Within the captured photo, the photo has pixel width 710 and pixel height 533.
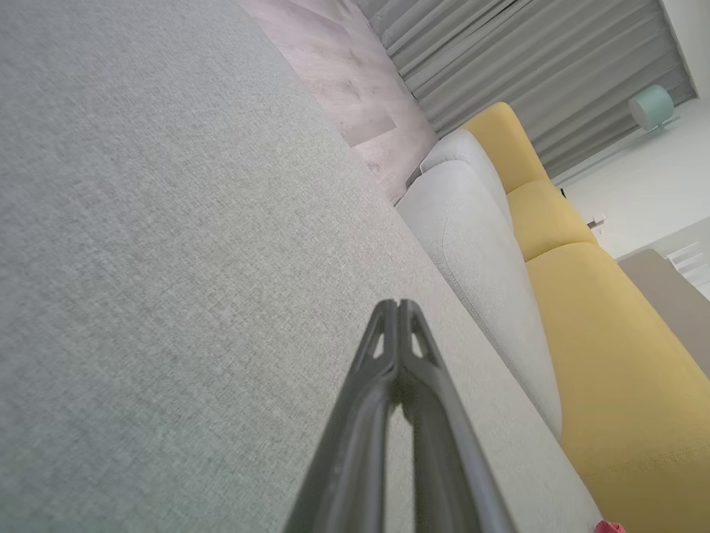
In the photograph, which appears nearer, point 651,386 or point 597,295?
point 651,386

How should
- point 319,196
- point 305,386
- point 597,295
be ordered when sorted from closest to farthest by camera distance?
point 305,386, point 319,196, point 597,295

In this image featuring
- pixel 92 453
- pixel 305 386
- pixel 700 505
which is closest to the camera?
pixel 92 453

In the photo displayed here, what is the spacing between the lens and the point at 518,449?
1.107 ft

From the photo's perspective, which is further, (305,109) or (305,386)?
(305,109)

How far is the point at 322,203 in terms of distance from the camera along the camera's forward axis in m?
0.280

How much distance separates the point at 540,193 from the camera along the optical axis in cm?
224.0

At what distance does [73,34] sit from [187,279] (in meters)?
0.137

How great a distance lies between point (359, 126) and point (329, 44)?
1.934ft

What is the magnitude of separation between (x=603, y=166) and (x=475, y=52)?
1.499m

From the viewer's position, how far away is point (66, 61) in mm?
175

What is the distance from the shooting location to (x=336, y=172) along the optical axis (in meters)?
0.332

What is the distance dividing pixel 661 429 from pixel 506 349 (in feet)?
1.291

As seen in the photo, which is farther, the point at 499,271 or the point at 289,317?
the point at 499,271

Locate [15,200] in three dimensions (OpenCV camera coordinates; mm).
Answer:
(-117, -23, 133)

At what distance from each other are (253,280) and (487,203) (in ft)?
3.962

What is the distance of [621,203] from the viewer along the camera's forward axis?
7.003 ft

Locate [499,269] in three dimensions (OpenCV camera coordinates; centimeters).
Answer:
(34.1, 0.7, 82.2)

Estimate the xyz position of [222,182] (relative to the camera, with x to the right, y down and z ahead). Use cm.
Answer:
(-7.3, -4.6, 21.0)

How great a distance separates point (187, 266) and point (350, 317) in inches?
4.09

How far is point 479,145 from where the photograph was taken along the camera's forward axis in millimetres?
2598

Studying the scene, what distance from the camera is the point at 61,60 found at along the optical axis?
17.4 centimetres

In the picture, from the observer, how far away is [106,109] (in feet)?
0.584
